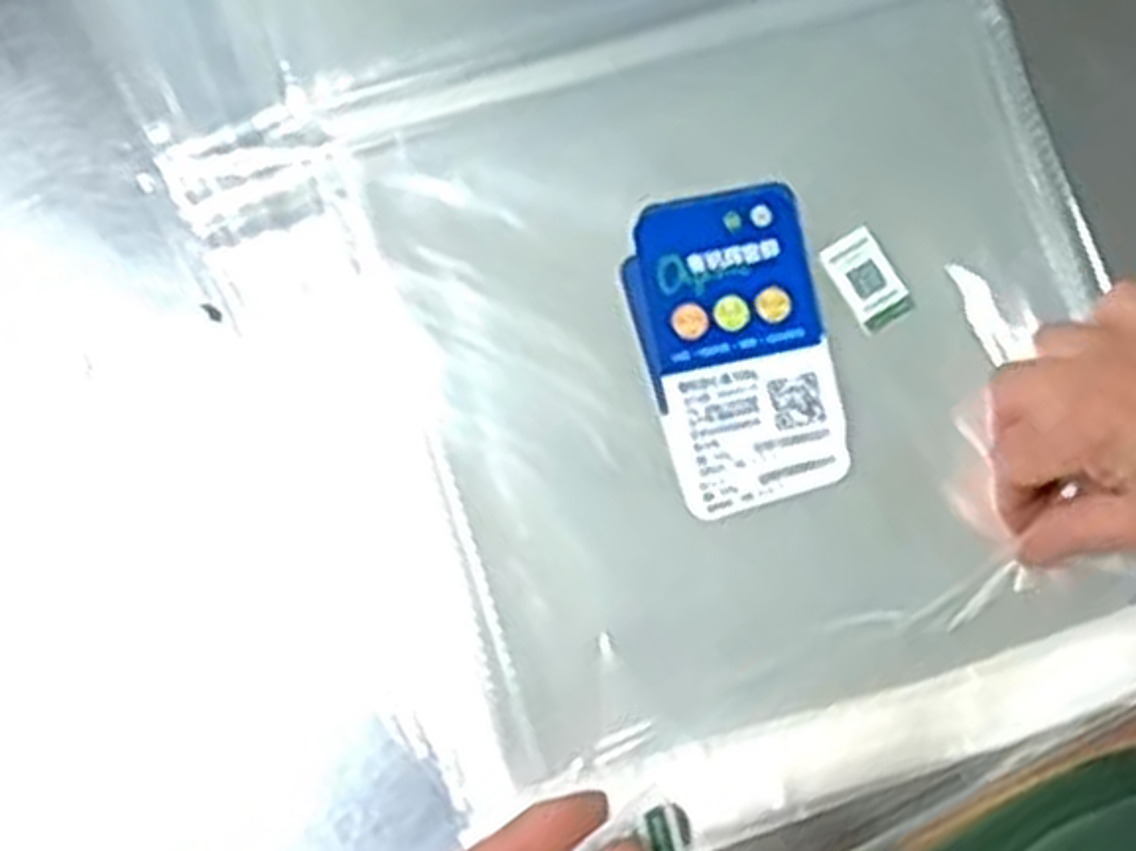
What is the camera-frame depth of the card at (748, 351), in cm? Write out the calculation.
Opposite edges: (697, 196), (768, 505)
Actual span parallel to the image plane ≈ 11.5 cm
Apparent span = sqrt((768 - 697)^2 + (505 - 196)^2) = 317 px
Focal length ≈ 1440 px
Distance = focal length * actual span / apparent span = 1440 * 11.5 / 317 = 52.2 cm
